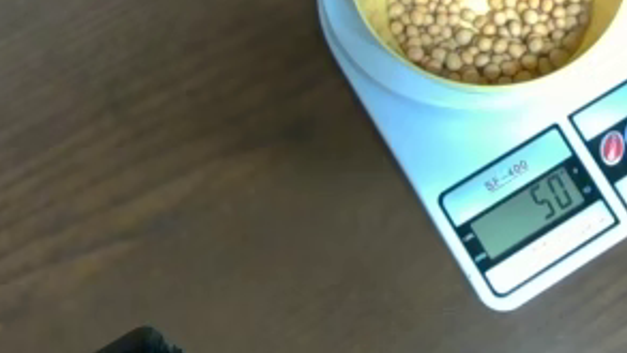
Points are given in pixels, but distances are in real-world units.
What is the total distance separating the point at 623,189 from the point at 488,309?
0.085 m

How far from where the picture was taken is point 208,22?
0.389 meters

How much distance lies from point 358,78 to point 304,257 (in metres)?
0.091

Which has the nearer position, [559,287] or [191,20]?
[559,287]

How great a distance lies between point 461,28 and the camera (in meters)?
0.303

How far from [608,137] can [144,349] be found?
0.268 meters

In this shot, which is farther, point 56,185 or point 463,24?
point 56,185

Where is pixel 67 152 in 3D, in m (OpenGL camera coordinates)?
(-0.122, 0.013, -0.389)

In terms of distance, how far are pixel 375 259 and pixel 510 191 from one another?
7.4 centimetres

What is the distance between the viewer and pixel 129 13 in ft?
1.312

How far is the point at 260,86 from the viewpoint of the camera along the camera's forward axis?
1.226 feet

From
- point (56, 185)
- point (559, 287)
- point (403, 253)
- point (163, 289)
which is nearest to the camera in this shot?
point (559, 287)

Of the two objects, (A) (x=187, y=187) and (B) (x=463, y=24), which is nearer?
(B) (x=463, y=24)

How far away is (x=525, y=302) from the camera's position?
31.9 centimetres

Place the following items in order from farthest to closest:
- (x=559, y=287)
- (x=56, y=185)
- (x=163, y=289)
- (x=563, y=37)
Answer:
(x=56, y=185)
(x=163, y=289)
(x=559, y=287)
(x=563, y=37)

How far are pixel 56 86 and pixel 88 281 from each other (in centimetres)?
10.5

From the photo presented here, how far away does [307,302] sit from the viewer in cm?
34.4

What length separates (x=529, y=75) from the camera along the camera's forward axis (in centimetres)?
28.8

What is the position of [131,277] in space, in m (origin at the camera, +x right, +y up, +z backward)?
(-0.085, -0.048, -0.366)

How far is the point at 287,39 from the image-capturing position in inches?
14.82

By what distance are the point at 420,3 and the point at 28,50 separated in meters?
0.220

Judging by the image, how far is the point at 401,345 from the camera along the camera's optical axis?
1.080 ft

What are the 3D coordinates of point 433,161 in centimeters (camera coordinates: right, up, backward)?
(5.6, 0.7, -32.2)
